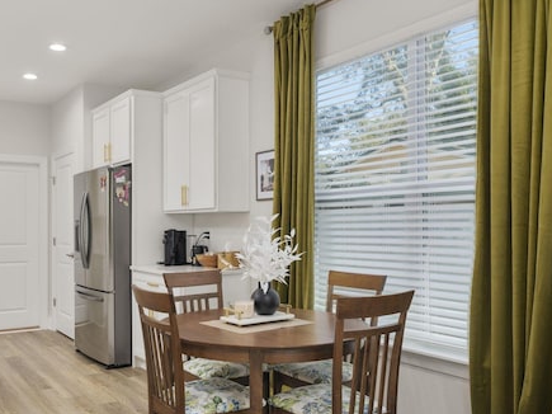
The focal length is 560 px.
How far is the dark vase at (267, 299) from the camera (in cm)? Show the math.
Opposite edges: (268, 283), (268, 315)
Physical span: about 15.7 cm
Span in the image = 315 - 283 = 32 px
Depth = focal length * physical span / span in the image = 560 * 15.7 / 32 = 274.8 cm
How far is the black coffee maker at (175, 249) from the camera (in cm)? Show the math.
Opposite edges: (174, 229), (175, 265)
Physical span: about 31.8 cm
Span in the image = sqrt((175 - 174)^2 + (265 - 229)^2) = 36 px
Depth = focal length * physical span / span in the image = 560 * 31.8 / 36 = 494.7 cm
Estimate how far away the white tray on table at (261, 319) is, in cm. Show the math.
Opposite edges: (222, 321), (294, 317)
Physical span: about 35.2 cm
Span in the image = sqrt((294 - 222)^2 + (321 - 317)^2) = 72 px
Depth = focal length * physical span / span in the image = 560 * 35.2 / 72 = 273.8 cm
